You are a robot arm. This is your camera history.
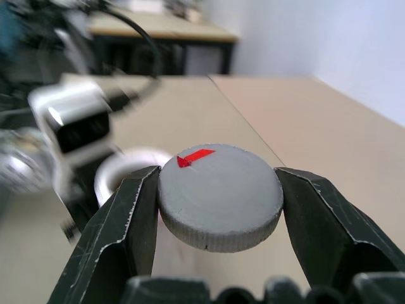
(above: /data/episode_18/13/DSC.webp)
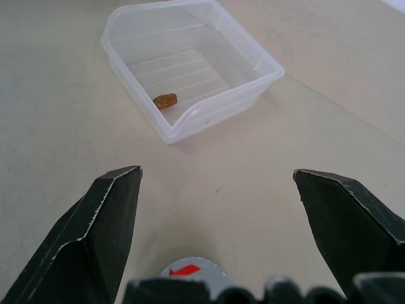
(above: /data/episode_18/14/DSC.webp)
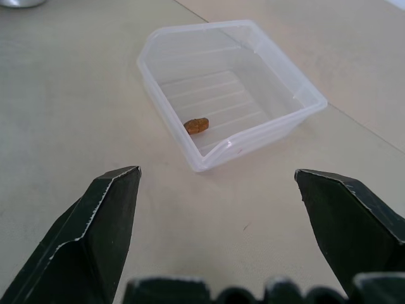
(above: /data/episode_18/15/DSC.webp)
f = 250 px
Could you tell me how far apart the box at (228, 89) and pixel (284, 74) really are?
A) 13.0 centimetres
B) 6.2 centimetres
B)
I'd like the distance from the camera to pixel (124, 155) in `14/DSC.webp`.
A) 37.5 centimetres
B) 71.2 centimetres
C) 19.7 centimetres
C)
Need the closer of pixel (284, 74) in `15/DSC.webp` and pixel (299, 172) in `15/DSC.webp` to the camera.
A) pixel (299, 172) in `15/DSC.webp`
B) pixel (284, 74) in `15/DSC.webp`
A)
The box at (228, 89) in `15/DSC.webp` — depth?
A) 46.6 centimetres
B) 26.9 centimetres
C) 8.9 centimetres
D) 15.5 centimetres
B)
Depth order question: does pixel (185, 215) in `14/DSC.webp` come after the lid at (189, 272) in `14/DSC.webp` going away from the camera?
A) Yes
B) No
A)
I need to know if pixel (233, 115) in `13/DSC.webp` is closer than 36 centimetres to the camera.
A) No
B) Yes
A)
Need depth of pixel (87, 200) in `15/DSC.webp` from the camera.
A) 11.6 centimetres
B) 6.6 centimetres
B)
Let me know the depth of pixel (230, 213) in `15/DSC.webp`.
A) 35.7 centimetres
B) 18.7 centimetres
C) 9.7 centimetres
B)
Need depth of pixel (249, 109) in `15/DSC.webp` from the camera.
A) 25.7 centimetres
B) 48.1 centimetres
A)
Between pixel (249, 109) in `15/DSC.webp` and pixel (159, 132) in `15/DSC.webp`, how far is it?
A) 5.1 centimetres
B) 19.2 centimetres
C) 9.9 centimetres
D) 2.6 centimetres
C)
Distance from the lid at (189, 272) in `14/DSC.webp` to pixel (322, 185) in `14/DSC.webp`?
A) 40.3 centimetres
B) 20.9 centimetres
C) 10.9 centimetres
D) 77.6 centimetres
C)
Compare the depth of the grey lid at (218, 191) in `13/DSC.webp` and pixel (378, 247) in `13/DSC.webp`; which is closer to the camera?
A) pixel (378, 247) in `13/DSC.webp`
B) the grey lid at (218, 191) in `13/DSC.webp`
A)
